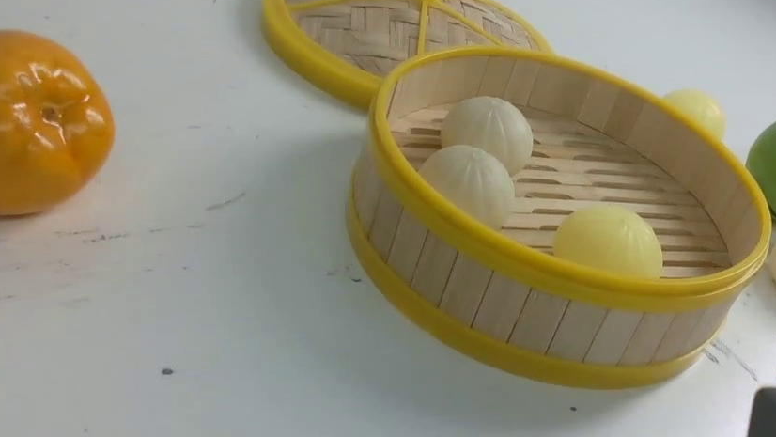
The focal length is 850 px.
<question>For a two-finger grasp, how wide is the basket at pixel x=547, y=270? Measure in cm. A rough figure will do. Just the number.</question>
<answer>19</answer>
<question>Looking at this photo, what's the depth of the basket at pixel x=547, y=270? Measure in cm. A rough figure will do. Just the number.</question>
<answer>36</answer>
